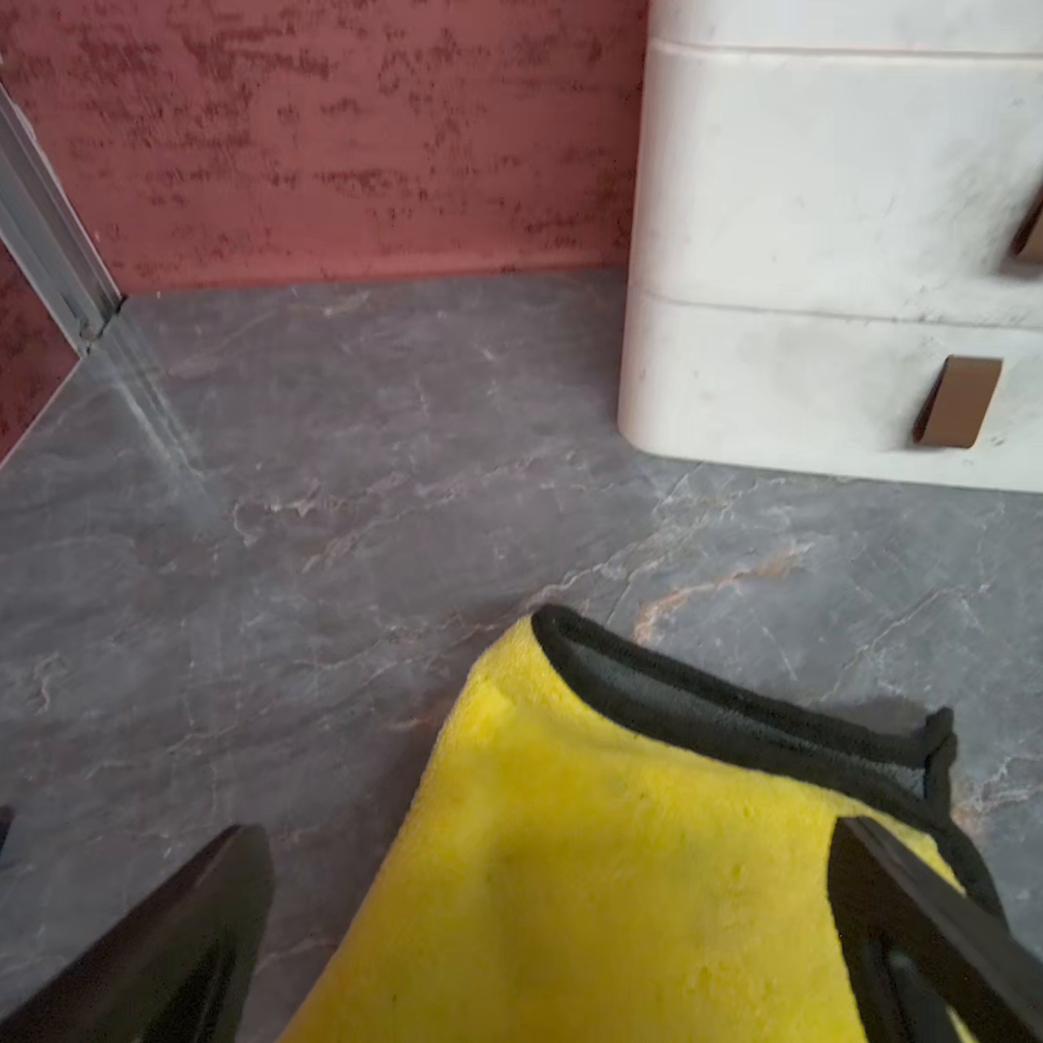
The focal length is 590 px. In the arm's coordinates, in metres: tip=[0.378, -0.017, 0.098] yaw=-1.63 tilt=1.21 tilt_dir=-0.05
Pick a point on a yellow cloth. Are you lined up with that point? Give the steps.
Yellow cloth: at (579, 858)
Spot straight below the gripper: (553, 929)
Offset right in the picture: about 0.007 m
Offset up in the picture: about 0.015 m
Picture right, in the arm's axes = (cos(yaw), sin(yaw)) = (cos(-1.63), sin(-1.63)) = (-0.059, -0.998)
Picture up, in the arm's axes = (-sin(yaw), cos(yaw)) = (0.998, -0.059)
Move = offset right * picture right + offset up * picture up = 0.007 * (-0.059, -0.998) + 0.015 * (0.998, -0.059) = (0.015, -0.008) m
New position = tip + move = (0.378, -0.017) + (0.015, -0.008) = (0.393, -0.025) m
Distance to move = sqrt(0.015^2 + (-0.008)^2) = 0.017 m
Lined up (within 0.02 m)? 0.017 < 0.02, so yes
